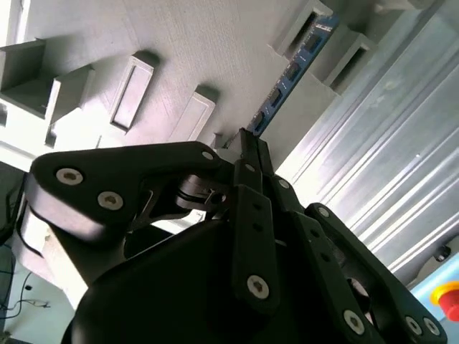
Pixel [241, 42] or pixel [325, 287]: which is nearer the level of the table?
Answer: pixel [241, 42]
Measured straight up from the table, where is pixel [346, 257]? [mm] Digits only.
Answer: 130
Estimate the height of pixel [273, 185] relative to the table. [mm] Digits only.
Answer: 101
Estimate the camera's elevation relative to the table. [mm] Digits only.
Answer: 206
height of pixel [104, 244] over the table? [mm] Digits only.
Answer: 153
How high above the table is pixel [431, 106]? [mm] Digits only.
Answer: 0
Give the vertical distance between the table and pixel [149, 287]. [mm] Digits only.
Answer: 166
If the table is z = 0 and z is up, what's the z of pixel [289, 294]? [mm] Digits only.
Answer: 157
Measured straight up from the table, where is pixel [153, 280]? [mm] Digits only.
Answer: 163
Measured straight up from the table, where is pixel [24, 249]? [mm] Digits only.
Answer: 146
